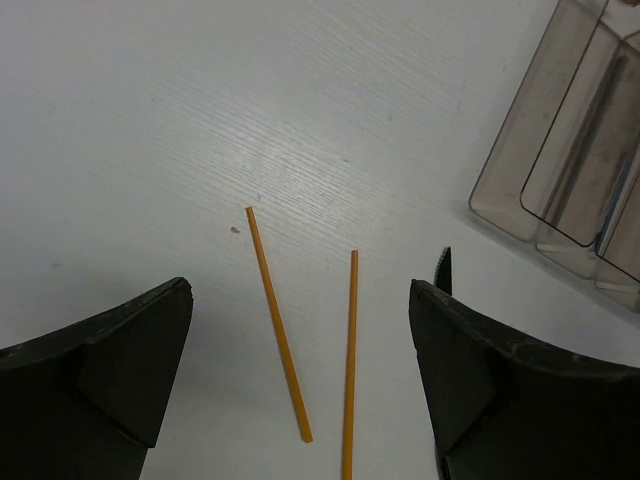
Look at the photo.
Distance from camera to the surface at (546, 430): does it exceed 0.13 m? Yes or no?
No

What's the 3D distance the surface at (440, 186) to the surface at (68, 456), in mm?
Approximately 310 mm.

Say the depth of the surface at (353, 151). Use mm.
Its depth is about 310 mm.

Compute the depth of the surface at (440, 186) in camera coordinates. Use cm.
Its depth is about 33 cm.

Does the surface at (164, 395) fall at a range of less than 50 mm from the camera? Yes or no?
No

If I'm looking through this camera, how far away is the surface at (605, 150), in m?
About 0.37 m.

